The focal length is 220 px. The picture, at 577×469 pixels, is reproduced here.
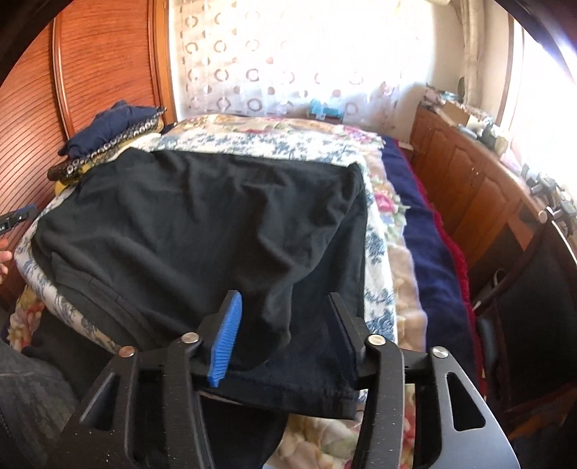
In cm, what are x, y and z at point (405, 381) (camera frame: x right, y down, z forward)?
(4.6, 5.3, 6.2)

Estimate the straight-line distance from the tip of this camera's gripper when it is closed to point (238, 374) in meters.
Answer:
0.07

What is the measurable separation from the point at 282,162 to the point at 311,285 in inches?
8.42

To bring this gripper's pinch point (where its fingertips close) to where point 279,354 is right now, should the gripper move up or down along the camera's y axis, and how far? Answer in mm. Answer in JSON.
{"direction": "down", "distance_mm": 50}

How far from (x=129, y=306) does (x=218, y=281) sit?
0.306ft

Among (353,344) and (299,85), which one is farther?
(299,85)

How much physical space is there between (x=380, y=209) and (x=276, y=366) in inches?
27.50

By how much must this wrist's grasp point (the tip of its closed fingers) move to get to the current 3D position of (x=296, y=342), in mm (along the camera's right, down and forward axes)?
(9, 44, 30)

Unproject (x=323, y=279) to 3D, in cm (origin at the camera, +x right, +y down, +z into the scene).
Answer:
(3.8, 3.6, 20.0)

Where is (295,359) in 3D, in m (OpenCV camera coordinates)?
(0.010, 0.090, 0.150)

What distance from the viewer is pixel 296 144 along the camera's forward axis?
1.393 ft

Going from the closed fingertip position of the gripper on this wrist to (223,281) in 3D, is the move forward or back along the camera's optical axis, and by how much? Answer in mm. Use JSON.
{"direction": "forward", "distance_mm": 66}

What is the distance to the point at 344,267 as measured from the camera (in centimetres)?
20.4

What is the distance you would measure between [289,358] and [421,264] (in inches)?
21.64

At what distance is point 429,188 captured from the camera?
4.820ft

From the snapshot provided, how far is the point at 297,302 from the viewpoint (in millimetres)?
184

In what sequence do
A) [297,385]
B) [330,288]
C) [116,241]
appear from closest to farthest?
[297,385], [330,288], [116,241]

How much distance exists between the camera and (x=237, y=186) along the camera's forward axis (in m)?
0.28

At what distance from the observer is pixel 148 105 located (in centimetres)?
100.4

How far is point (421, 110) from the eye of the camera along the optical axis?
150.0 cm

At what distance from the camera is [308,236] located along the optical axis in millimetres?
221

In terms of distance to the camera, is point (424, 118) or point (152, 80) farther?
point (424, 118)

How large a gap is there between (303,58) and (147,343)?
2184 millimetres

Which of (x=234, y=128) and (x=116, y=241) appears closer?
(x=116, y=241)

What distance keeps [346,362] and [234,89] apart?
233.6 cm

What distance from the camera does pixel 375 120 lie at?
177.0 centimetres

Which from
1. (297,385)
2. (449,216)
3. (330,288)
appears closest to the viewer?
(297,385)
